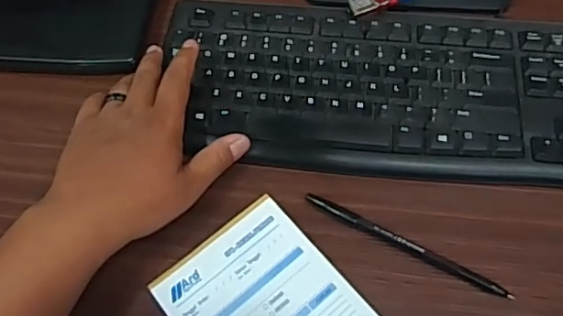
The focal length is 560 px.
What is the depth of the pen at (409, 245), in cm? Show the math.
Opposite edges: (304, 195), (513, 299)
Physical size across the line of sight ≈ 16.2 cm
Apparent size = sqrt((513 - 304)^2 + (299 - 195)^2) = 233 px
Distance = focal length * physical size / apparent size = 560 * 16.2 / 233 = 38.9 cm
